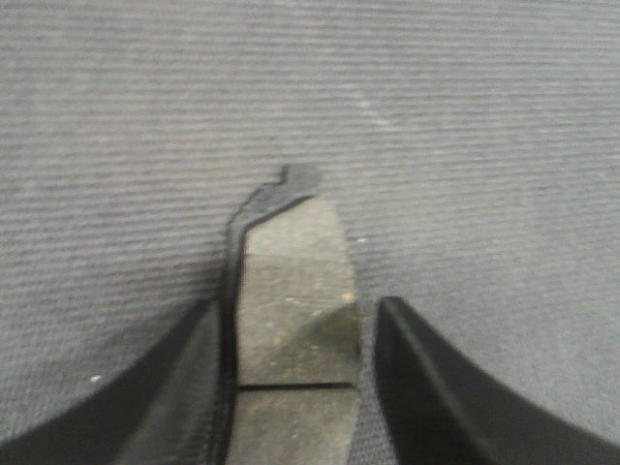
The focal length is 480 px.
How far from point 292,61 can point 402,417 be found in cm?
9.9

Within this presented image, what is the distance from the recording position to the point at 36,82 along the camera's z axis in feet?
0.40

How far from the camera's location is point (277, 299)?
0.12m

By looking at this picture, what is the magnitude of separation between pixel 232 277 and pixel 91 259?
0.124ft

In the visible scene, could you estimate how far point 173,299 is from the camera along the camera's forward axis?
0.436 feet

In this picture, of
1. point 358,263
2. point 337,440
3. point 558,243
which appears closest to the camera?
point 337,440

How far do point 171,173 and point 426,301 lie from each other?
90mm

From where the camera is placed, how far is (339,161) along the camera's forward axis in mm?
146

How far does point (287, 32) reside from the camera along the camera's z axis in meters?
0.14

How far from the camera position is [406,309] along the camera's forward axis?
11.1 centimetres

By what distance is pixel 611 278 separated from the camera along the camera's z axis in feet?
0.58

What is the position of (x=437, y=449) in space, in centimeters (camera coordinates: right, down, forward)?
(2.2, 3.7, 7.4)

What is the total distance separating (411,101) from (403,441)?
101 millimetres

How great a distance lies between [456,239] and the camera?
15.9 centimetres

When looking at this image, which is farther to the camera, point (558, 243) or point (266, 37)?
point (558, 243)

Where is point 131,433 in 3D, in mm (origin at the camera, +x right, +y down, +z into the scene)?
(-21, 28, 62)

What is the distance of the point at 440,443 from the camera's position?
0.07 meters

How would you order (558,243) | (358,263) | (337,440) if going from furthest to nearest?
(558,243) > (358,263) > (337,440)

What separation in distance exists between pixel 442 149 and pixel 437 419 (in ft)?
0.33

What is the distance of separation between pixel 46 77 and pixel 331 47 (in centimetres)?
7.9

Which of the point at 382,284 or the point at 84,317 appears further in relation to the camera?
the point at 382,284

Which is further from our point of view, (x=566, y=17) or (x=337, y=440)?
(x=566, y=17)

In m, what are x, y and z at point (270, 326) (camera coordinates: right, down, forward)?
(-0.006, 0.028, 0.115)
